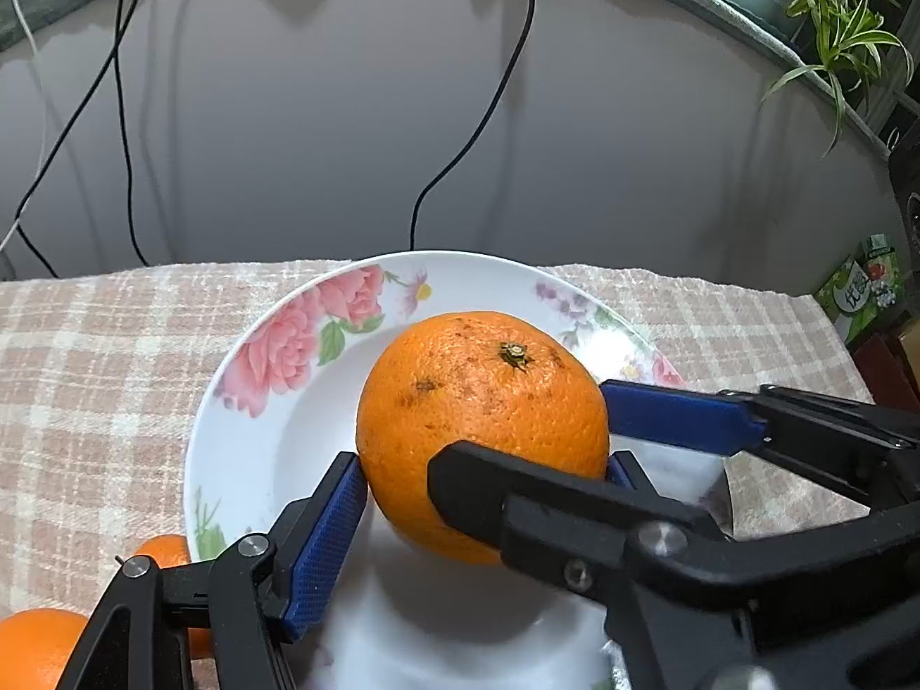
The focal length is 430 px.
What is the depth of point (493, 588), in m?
0.12
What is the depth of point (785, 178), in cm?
39.9
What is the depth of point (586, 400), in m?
0.11
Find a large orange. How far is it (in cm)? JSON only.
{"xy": [483, 378], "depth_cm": 10.1}
